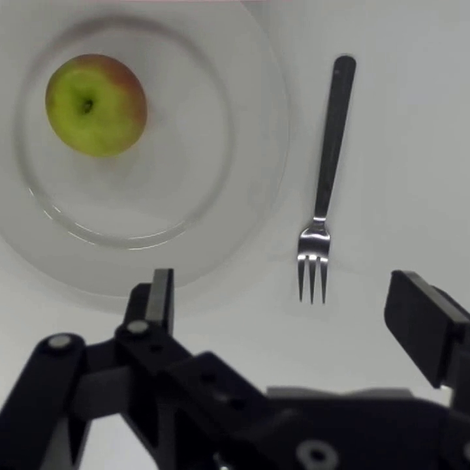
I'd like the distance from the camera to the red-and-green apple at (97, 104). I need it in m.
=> 0.289
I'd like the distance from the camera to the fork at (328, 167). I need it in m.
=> 0.347
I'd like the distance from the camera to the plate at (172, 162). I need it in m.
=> 0.356
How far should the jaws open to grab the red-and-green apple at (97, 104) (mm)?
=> 69
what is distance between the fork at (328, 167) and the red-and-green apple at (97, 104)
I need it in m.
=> 0.180
